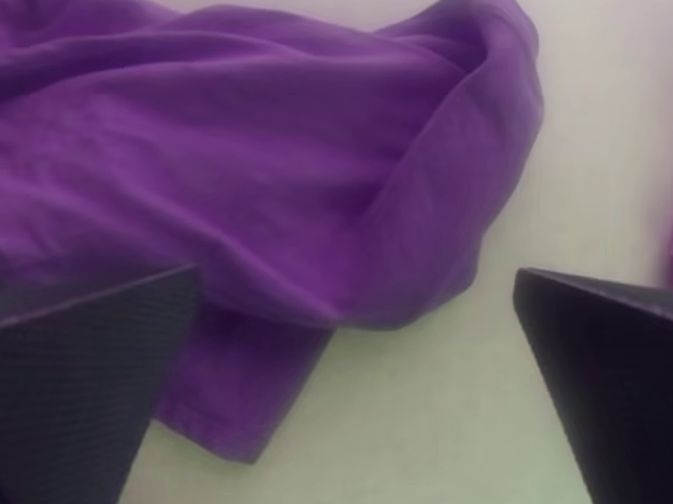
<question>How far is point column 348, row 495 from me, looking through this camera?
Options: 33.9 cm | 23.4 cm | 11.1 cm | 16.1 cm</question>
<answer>23.4 cm</answer>
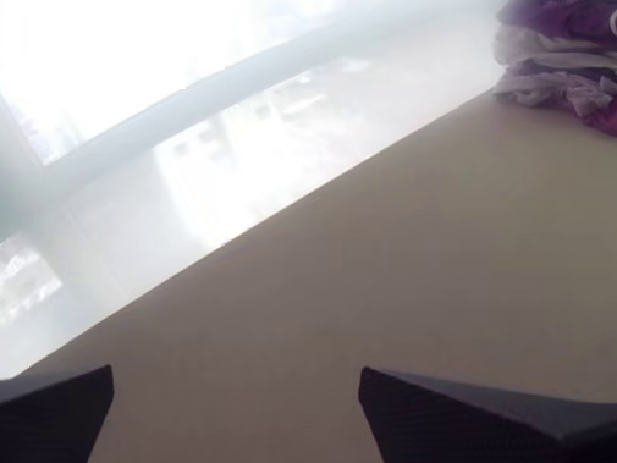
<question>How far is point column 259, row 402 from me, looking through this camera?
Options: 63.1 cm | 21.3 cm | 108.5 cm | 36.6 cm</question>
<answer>36.6 cm</answer>
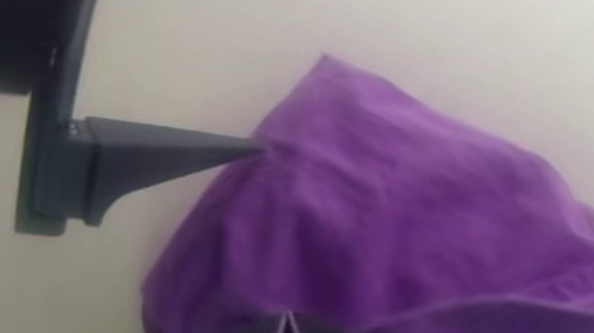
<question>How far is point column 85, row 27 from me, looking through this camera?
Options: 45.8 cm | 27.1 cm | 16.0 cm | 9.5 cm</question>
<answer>16.0 cm</answer>
